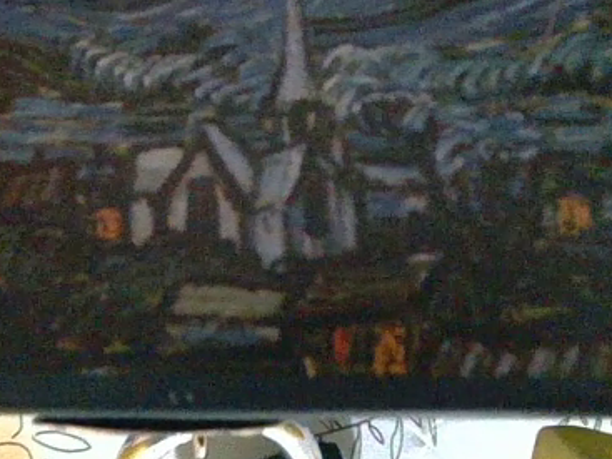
Query: Range to the blue tin @ (242, 75)? Answer in a sentence.
Result: It's roughly 2.1 inches from the lens.
Query: Distance of the surface at (607, 30) from the lens? Tell me briefly.
Result: 2.1 inches or so.
Query: How much is the distance from the blue tin @ (242, 75) to the surface at (414, 74)? Tell me briefly.
Result: Somewhere around 0.6 inches.
Query: camera to the surface at (17, 309) distance pls
Answer in a sentence.
Result: I'd estimate 2.0 inches.
Query: Less than 2.8 inches from the camera: is that where the surface at (592, 47) is?
Result: yep
Query: I want to know how far the surface at (607, 30) is from the surface at (49, 152). Tell me briefly.
Result: 1.9 inches
Query: how far apart the surface at (17, 309) and the surface at (0, 456)
Tell me briefly.
Result: Somewhere around 3.3 inches.
Query: How far apart are the surface at (140, 348) and the surface at (592, 47) in real space, point to point? Tell me briefly.
Result: Roughly 1.7 inches.
